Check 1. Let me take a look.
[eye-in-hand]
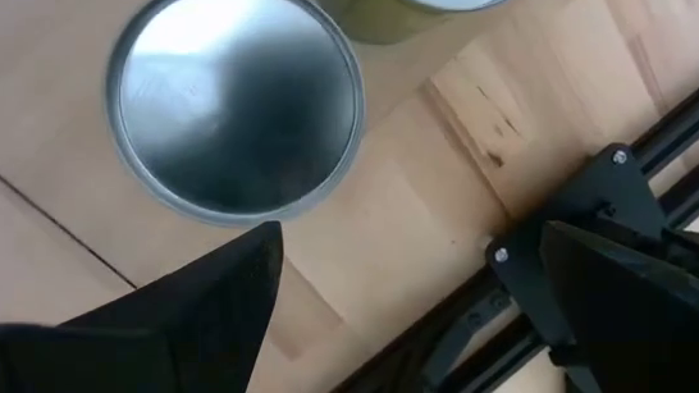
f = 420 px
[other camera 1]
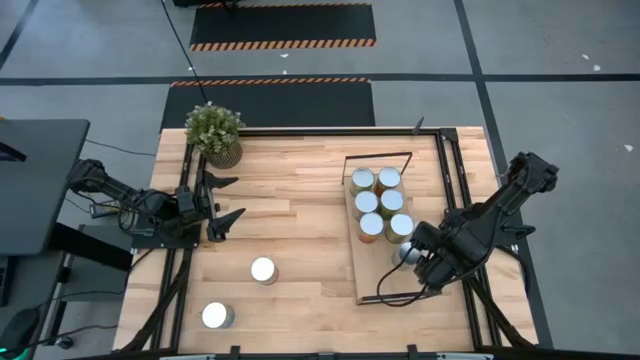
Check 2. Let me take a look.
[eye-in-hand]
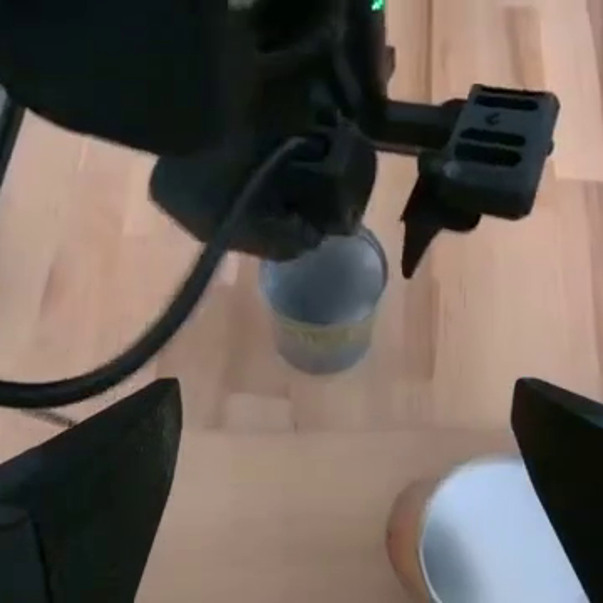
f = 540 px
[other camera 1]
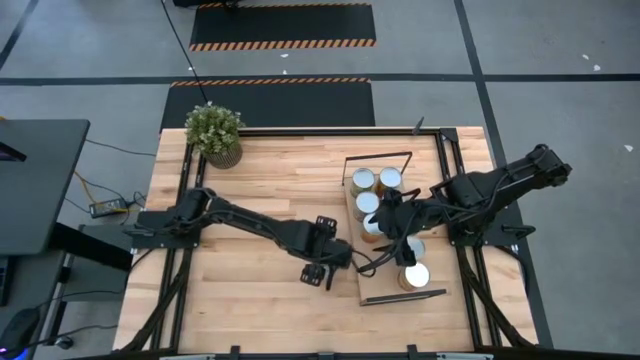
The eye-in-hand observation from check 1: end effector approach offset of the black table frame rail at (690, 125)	195 mm
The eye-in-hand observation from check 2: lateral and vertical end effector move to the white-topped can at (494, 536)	61 mm to the right, 97 mm down
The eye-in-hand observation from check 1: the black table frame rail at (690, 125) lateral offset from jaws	216 mm to the right
